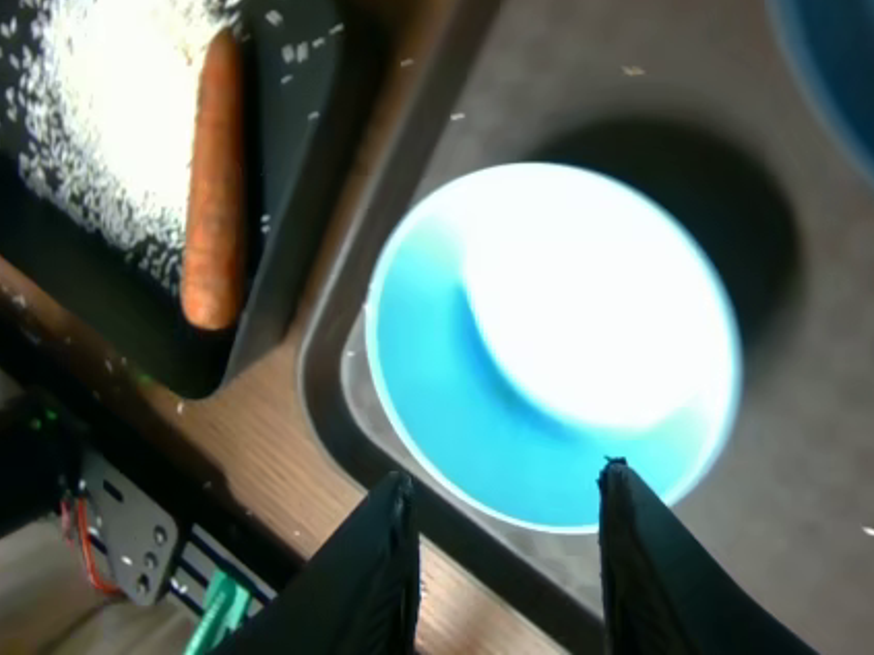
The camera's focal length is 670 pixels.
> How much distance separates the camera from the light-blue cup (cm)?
26.4 centimetres
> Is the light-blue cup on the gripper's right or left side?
right
